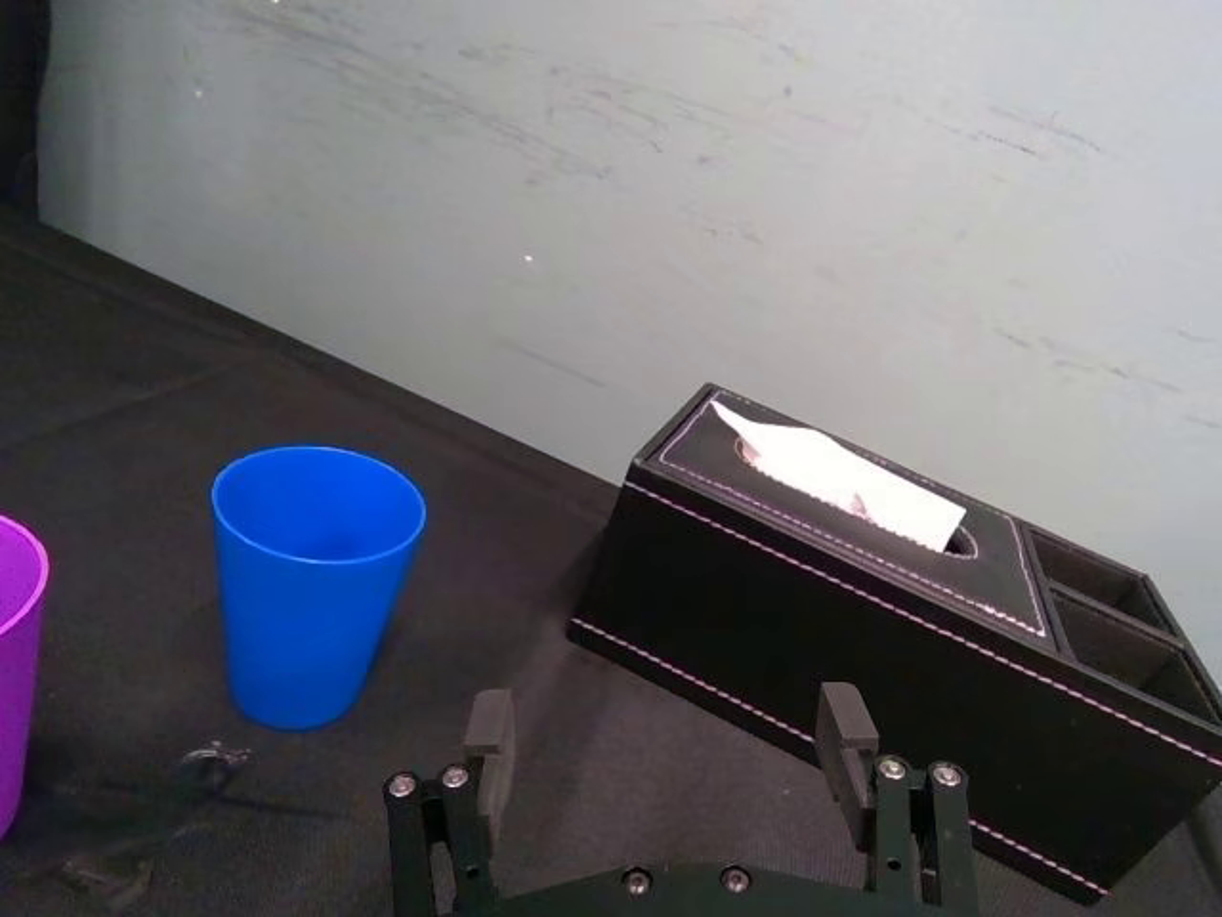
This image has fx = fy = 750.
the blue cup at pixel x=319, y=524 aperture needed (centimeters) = 5.3
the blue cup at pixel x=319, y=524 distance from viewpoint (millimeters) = 272
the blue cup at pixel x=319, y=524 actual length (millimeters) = 95
